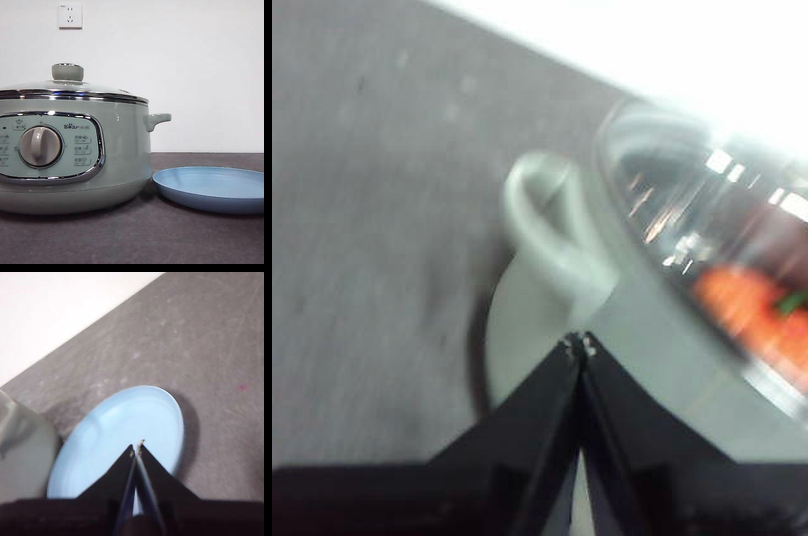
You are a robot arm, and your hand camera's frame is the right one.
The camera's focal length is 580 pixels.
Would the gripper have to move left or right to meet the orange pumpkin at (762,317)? right
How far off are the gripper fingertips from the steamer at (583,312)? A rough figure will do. 89 mm
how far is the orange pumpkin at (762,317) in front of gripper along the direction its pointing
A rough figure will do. 147 mm
